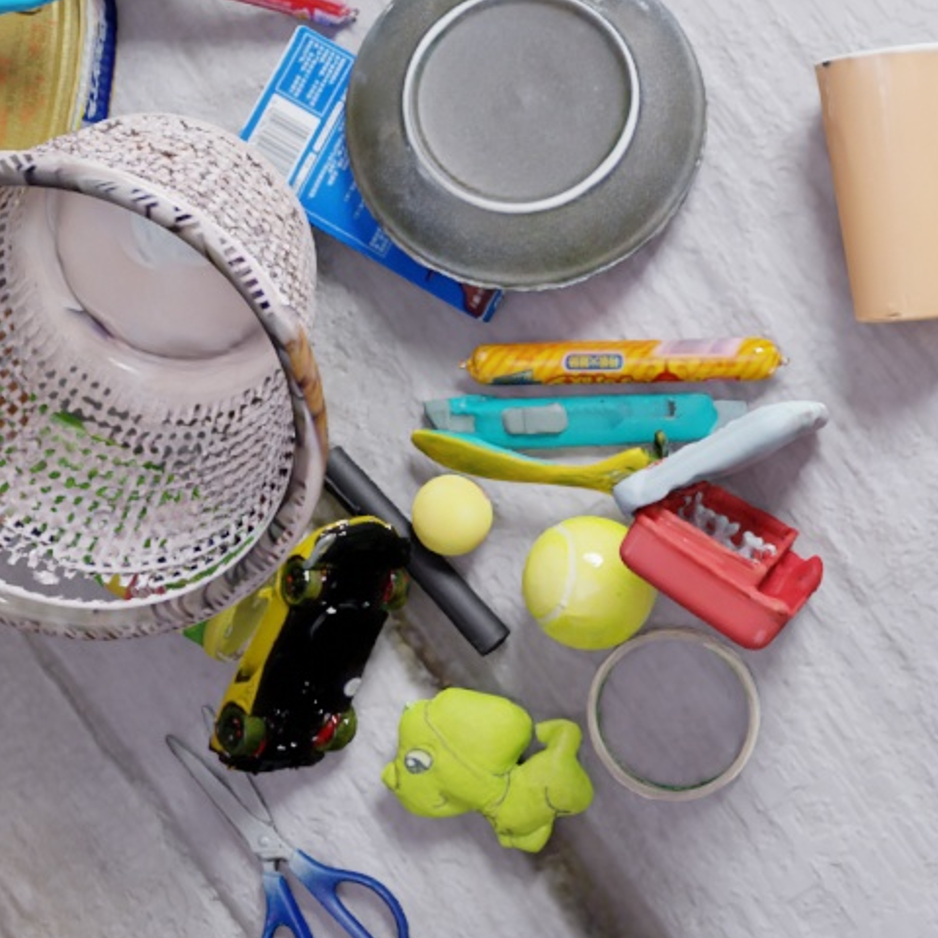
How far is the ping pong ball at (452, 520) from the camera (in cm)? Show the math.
Edges: (451, 473), (451, 557)
Real size ≈ 4.2 cm
Apparent size = 557 − 473 = 84 px
Focal length ≈ 1790 px
Distance from the camera = focal length × real size ÷ apparent size = 1790 × 4.2 ÷ 84 = 89.5 cm
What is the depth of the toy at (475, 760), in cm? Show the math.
Edges: (397, 732), (593, 800)
Real size ≈ 10.4 cm
Apparent size = √((593 − 397)² + (800 − 732)²) = 207 px
Distance from the camera = focal length × real size ÷ apparent size = 1790 × 10.4 ÷ 207 = 89.9 cm
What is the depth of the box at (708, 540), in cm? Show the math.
Edges: (758, 406), (758, 649)
Real size ≈ 10.7 cm
Apparent size = 649 − 406 = 243 px
Distance from the camera = focal length × real size ÷ apparent size = 1790 × 10.7 ÷ 243 = 78.8 cm
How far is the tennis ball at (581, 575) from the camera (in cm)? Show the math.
Edges: (589, 515), (589, 651)
Real size ≈ 6.6 cm
Apparent size = 651 − 515 = 136 px
Distance from the camera = focal length × real size ÷ apparent size = 1790 × 6.6 ÷ 136 = 86.9 cm
